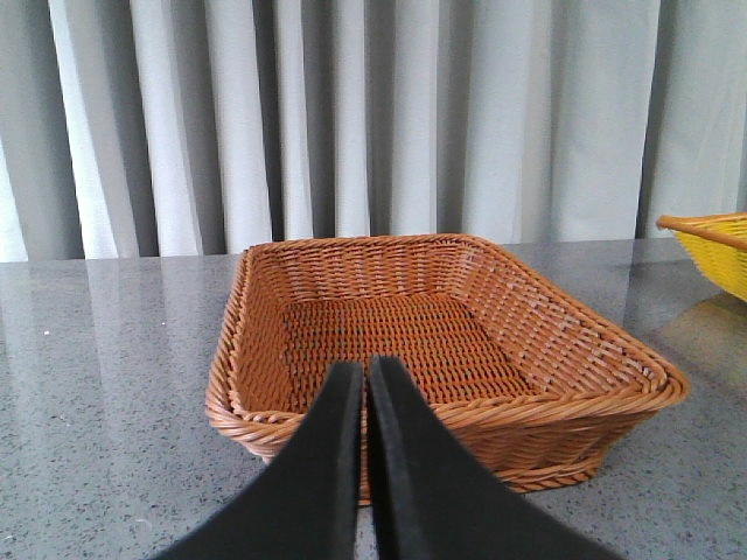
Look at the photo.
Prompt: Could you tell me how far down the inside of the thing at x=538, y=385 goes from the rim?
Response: 0.056 metres

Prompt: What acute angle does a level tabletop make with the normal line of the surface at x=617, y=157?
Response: 5 degrees

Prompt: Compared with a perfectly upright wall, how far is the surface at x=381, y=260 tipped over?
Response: 20 degrees

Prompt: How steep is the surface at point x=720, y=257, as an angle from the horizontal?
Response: 65 degrees

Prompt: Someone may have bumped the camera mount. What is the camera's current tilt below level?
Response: 18 degrees

